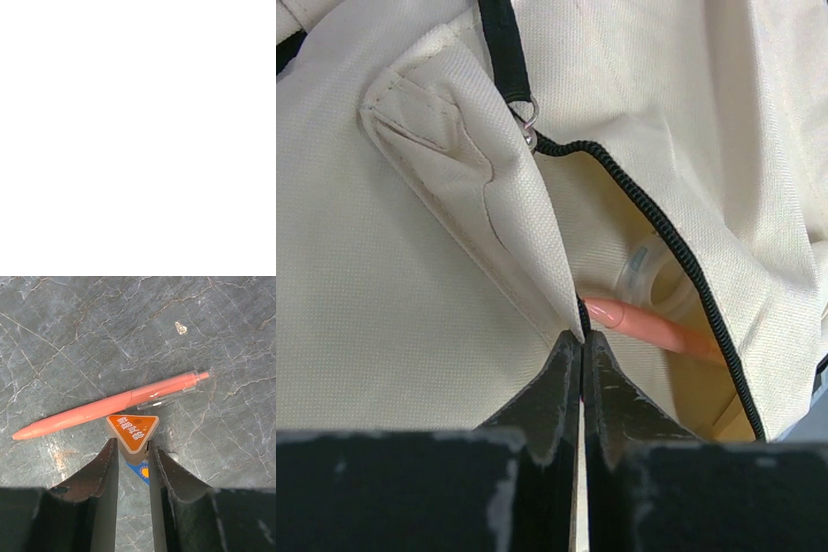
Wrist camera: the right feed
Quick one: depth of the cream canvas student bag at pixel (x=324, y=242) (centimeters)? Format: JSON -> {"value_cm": 14.8}
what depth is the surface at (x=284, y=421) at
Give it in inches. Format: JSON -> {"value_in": 5.9}
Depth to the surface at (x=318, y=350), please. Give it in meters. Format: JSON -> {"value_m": 0.151}
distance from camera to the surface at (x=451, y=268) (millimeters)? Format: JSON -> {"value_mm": 158}
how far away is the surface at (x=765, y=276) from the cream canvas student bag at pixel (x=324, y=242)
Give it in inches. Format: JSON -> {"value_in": 5.3}
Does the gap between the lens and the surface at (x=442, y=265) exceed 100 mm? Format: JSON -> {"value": true}
